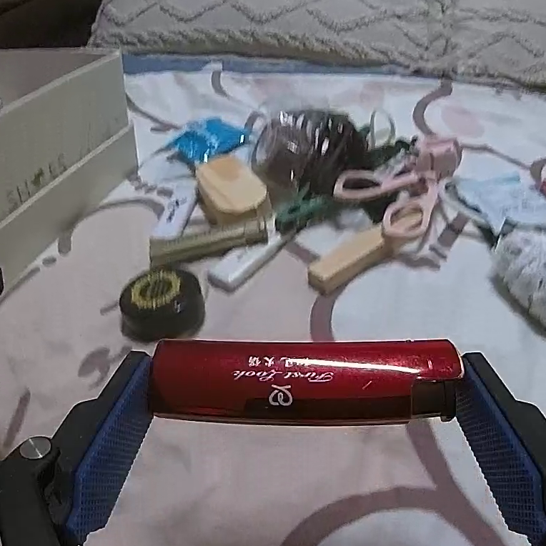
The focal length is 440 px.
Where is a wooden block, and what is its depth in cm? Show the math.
Pixel: (232, 196)
Opposite edges: (200, 197), (262, 182)
Span in pixels = sqrt((262 - 200)^2 + (197 - 182)^2) = 64 px
Real span: about 4.9 cm
Depth = focal length * real span / span in pixels = 440 * 4.9 / 64 = 33.7 cm
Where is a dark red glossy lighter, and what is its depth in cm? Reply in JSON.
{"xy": [240, 382], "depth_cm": 10.3}
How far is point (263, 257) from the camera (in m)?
0.28
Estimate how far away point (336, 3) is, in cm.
64.7
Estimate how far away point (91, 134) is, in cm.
33.2
